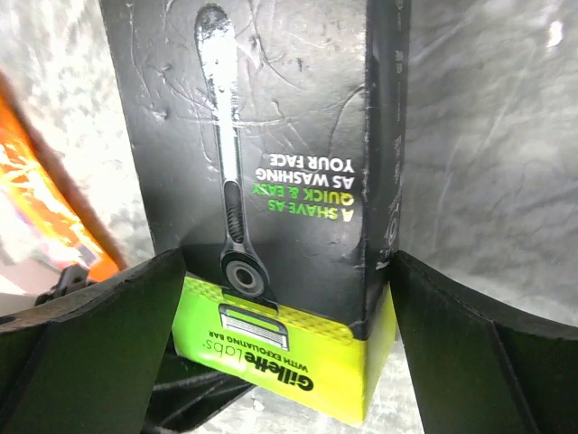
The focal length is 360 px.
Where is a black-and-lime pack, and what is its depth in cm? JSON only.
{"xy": [264, 106], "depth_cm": 10.6}
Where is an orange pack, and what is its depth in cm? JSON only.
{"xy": [69, 244], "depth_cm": 26.9}
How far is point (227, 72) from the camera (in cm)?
10.8
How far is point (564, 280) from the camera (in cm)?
13.3
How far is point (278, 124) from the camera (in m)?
0.106
